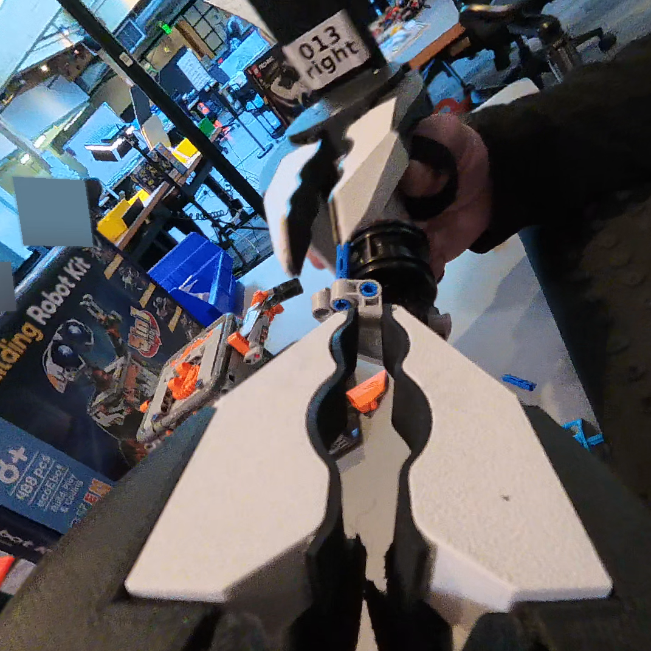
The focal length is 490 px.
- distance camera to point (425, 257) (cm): 15.9
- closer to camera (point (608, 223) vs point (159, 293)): point (608, 223)
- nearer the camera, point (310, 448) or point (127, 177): point (310, 448)
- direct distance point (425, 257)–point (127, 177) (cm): 362.4
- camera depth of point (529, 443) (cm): 8.2
